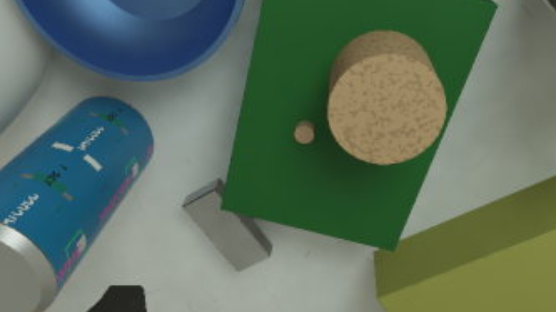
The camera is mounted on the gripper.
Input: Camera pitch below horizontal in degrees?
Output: ~62 deg
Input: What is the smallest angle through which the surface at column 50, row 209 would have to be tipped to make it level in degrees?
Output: ~90 deg
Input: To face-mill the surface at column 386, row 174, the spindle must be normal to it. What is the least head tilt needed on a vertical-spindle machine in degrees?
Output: ~0 deg
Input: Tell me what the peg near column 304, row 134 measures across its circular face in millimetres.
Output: ~9 mm
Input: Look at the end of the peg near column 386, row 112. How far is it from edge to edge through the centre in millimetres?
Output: ~48 mm
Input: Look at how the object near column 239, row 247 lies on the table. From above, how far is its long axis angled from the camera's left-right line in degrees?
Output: ~56 deg
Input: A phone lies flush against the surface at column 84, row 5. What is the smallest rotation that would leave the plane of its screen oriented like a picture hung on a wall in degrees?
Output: ~43 deg
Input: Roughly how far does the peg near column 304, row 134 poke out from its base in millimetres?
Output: ~6 mm
